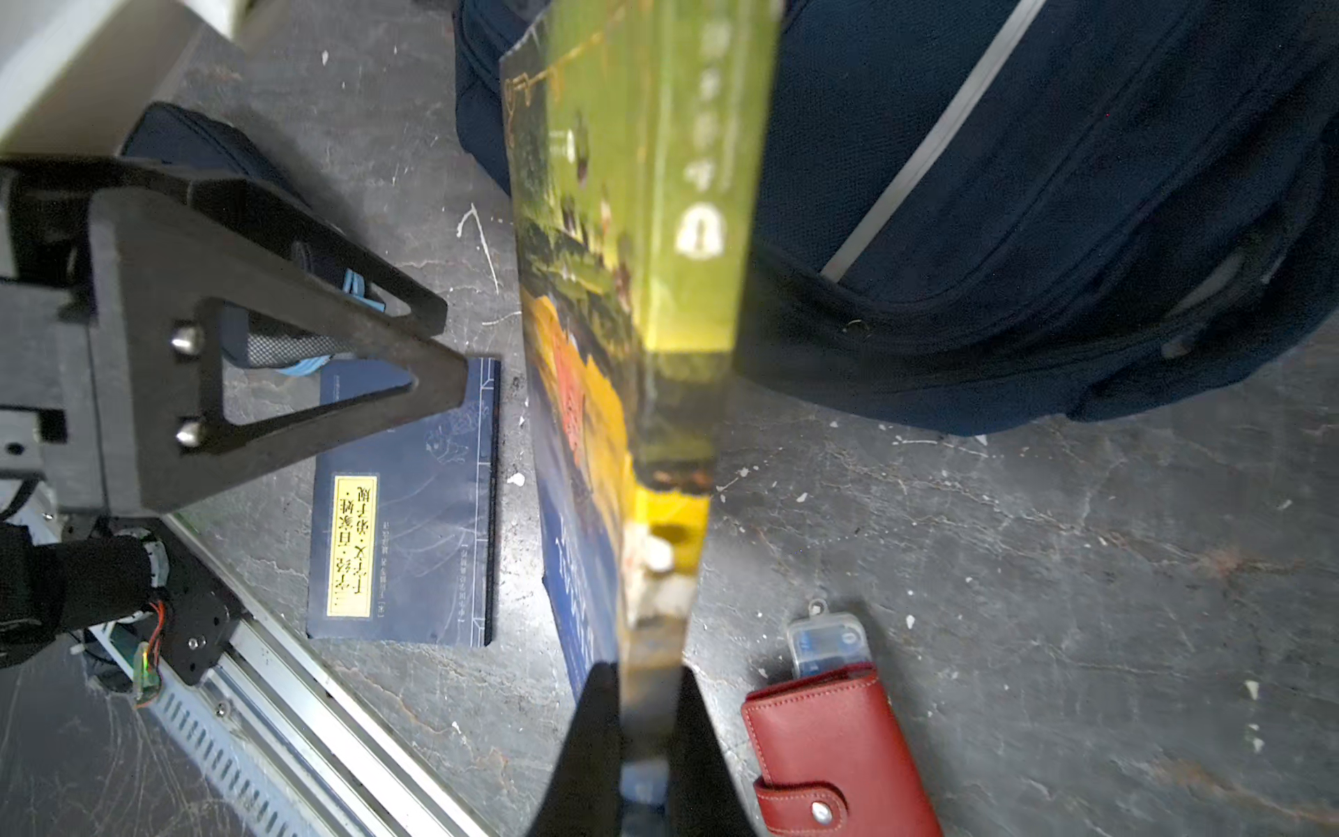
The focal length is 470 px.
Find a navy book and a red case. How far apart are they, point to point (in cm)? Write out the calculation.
Navy book: at (402, 498), depth ~ 32.4 cm
Red case: at (825, 734), depth ~ 24.6 cm
Gap across the image ~ 28.3 cm
Depth gap = 32.4 - 24.6 = 7.8 cm
Straight-line distance = sqrt(gap across the image**2 + depth gap**2) = sqrt(28.3**2 + 7.8**2) = 29.4 cm
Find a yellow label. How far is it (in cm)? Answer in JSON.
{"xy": [356, 489], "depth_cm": 33.0}
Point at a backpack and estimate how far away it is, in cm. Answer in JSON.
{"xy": [1048, 216], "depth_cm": 20.0}
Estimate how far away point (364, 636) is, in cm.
32.0
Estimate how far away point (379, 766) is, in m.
0.33
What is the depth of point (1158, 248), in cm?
20.3
